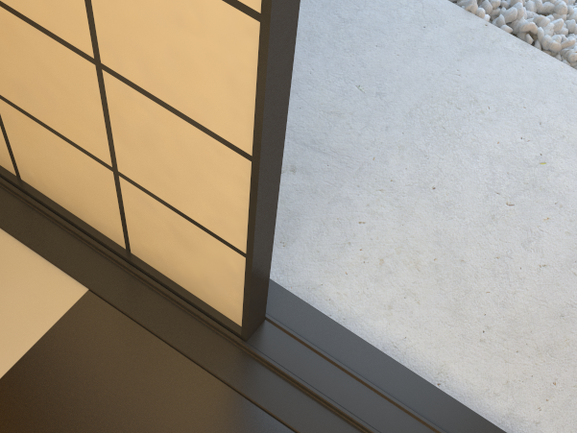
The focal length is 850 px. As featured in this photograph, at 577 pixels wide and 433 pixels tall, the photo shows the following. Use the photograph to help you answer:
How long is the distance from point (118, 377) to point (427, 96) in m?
1.16

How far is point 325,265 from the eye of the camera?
1965 millimetres

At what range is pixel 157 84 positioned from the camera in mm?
1271

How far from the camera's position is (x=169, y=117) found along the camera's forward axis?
1313mm

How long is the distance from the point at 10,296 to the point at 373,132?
1.00 metres

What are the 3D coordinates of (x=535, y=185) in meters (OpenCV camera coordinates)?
(0.62, -0.08, 2.15)

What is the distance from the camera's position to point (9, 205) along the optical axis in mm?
1824

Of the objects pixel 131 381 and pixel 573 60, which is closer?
pixel 131 381

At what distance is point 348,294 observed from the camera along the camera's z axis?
1925mm

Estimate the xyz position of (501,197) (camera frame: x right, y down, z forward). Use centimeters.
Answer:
(53, -5, 212)

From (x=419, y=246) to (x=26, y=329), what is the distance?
91 centimetres

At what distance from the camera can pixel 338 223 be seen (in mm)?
2037

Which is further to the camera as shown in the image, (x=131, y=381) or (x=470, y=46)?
(x=470, y=46)

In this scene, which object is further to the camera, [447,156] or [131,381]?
[447,156]

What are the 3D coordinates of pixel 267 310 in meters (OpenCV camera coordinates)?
(-0.04, 0.19, 1.73)

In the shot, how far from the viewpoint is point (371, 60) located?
235 cm

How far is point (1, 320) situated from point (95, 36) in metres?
0.67

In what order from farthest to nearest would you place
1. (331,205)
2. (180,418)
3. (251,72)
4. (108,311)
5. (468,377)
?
(331,205) → (468,377) → (108,311) → (180,418) → (251,72)

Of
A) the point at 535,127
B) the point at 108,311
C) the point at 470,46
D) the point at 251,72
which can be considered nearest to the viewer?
the point at 251,72

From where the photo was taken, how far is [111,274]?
175cm

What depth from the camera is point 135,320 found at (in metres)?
1.69

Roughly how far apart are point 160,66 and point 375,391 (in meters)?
0.76

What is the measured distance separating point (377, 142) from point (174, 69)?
1044mm
